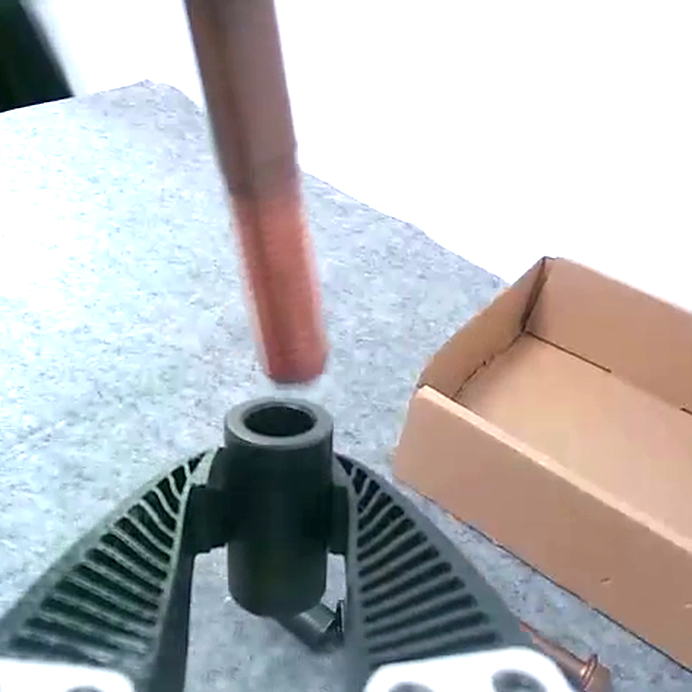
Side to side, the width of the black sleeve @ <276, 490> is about 2 cm.
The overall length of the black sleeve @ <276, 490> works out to 4 cm.
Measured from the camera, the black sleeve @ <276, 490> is 12 cm away.
